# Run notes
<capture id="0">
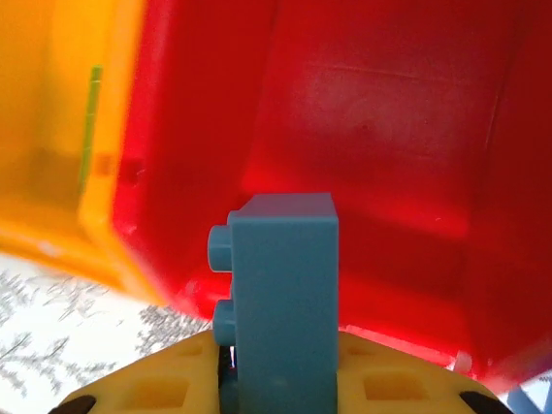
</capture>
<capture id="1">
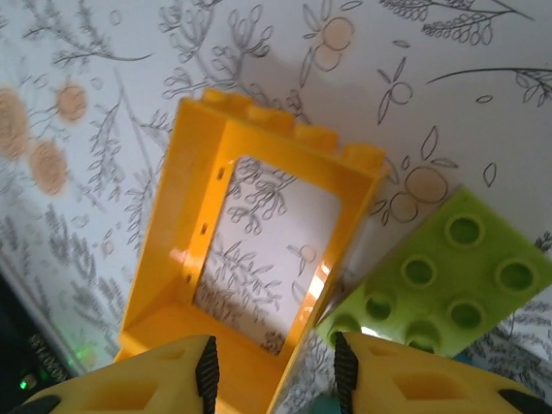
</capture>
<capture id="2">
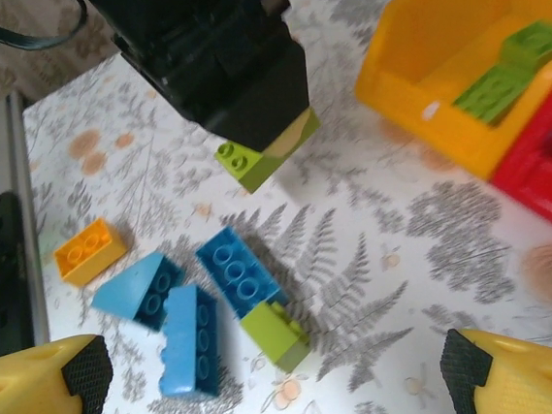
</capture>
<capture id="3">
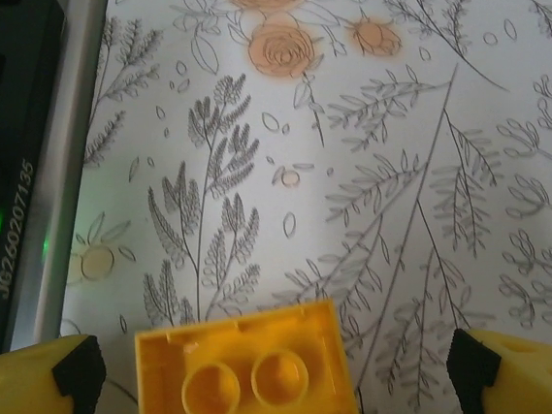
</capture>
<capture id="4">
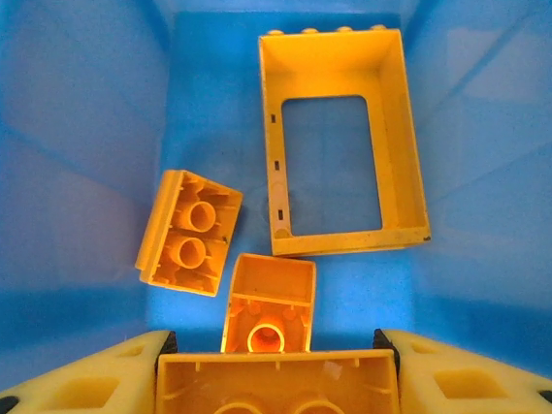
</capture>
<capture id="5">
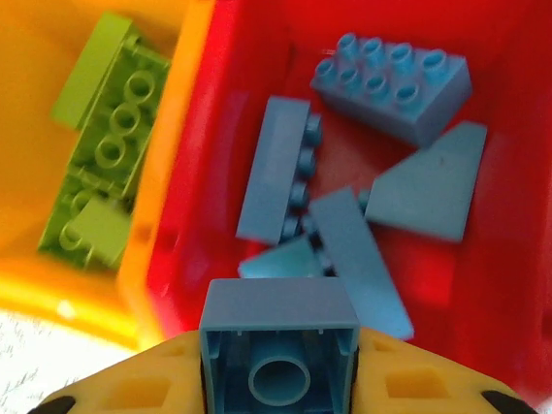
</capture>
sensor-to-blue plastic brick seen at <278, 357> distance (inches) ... 3.0
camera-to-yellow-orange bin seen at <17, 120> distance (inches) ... 7.1
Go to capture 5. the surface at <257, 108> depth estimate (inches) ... 6.5
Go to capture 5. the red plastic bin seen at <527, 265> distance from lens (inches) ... 4.3
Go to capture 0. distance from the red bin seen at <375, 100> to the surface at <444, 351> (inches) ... 3.9
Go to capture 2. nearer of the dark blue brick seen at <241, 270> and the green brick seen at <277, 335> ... green brick
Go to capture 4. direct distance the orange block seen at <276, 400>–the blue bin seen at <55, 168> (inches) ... 3.4
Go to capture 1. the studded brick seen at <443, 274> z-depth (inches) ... 4.0
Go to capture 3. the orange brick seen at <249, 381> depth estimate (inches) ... 3.7
